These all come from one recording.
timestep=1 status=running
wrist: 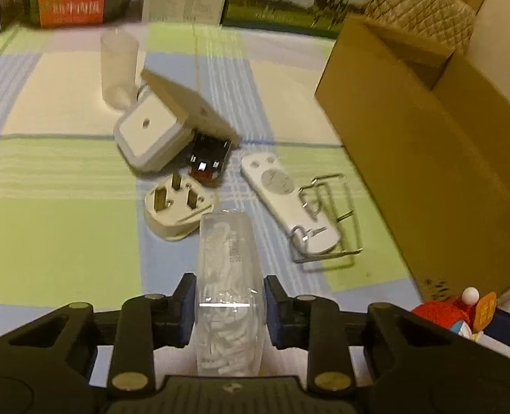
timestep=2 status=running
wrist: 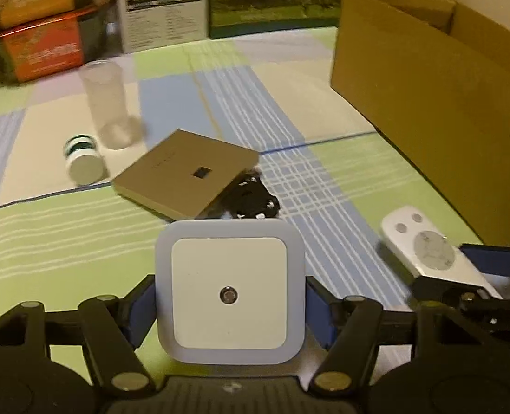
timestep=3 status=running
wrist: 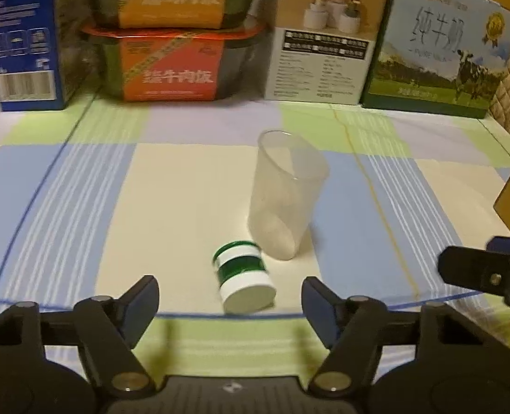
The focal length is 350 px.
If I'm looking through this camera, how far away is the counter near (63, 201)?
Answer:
Roughly 24.1 cm
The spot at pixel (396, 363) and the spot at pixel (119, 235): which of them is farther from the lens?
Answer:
The spot at pixel (119, 235)
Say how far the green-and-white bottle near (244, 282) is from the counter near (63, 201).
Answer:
Roughly 16.0 cm
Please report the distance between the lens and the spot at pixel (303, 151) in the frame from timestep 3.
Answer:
Roughly 20.9 cm
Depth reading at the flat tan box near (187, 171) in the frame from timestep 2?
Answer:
Roughly 26.4 cm
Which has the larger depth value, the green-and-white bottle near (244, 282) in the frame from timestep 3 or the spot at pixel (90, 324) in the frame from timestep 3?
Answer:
The green-and-white bottle near (244, 282) in the frame from timestep 3
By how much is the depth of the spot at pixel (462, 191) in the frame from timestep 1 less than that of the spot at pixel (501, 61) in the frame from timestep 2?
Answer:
10.6 cm
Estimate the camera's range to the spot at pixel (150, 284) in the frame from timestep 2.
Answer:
Roughly 13.2 cm
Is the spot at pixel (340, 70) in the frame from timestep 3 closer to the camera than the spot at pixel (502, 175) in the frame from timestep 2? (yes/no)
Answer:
No
